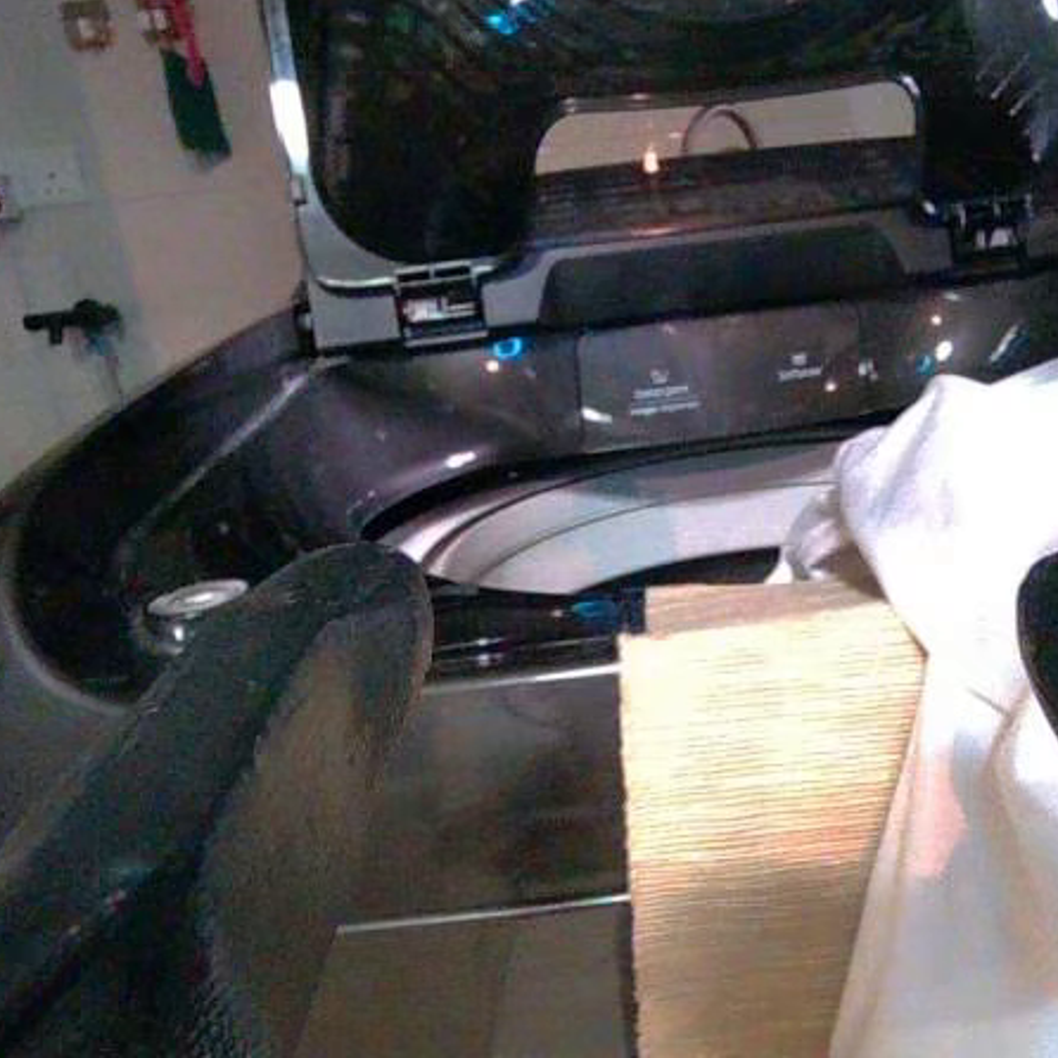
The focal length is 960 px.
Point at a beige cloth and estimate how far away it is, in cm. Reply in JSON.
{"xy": [769, 696], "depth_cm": 19.2}
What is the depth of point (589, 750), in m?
0.193
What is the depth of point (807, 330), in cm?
59.2
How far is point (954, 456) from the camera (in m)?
0.208
